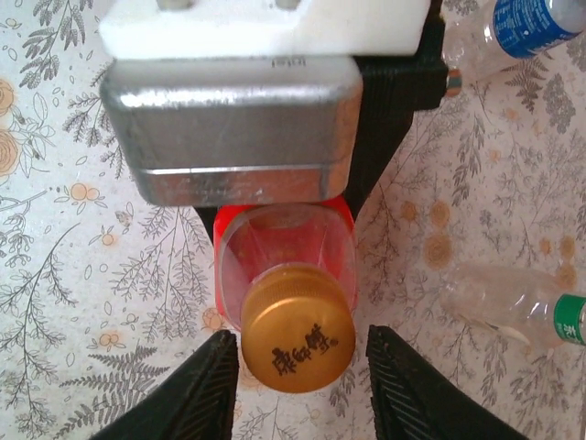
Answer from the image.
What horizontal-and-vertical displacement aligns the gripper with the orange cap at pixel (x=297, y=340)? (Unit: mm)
left by 1 millimetre and up by 6 millimetres

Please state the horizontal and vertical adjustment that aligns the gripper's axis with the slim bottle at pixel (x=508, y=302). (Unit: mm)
right by 182 millimetres, down by 127 millimetres

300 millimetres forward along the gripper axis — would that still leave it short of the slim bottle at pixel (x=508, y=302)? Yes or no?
no

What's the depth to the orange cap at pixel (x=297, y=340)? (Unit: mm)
88 millimetres

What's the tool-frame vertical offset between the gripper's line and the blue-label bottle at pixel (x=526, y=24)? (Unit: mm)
up by 87 millimetres

